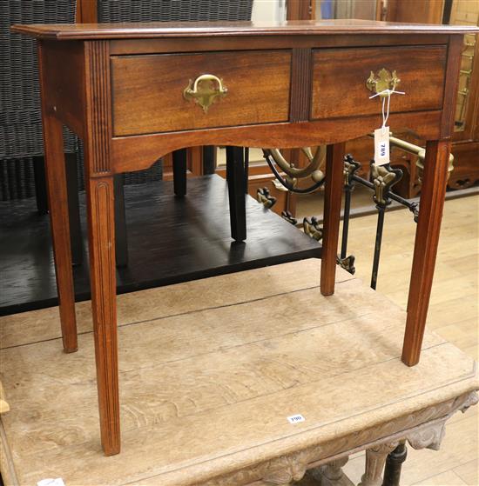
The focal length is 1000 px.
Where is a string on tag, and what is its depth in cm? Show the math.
Position in the image: (384, 103)
Endpoints: (382, 133), (388, 89)
Size in the image = sqrt((388 - 382)^2 + (133 - 89)^2) = 44 px
True size ≈ 8.7 cm
Depth = focal length * true size / size in the image = 1000 * 8.7 / 44 = 197.7 cm
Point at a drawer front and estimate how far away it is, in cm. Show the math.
Position in the image: (175, 73)
Endpoints: (112, 96), (288, 83)
Size in the image = sqrt((288 - 112)^2 + (96 - 83)^2) = 176 px
True size ≈ 31.5 cm
Depth = focal length * true size / size in the image = 1000 * 31.5 / 176 = 179.0 cm
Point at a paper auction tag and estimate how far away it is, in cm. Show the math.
Position in the image: (381, 146)
Endpoints: (381, 164), (382, 127)
Size in the image = sqrt((382 - 381)^2 + (164 - 127)^2) = 37 px
True size ≈ 7.6 cm
Depth = focal length * true size / size in the image = 1000 * 7.6 / 37 = 205.4 cm
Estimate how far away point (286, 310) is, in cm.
246.5
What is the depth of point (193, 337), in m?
2.32
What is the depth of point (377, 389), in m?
2.13
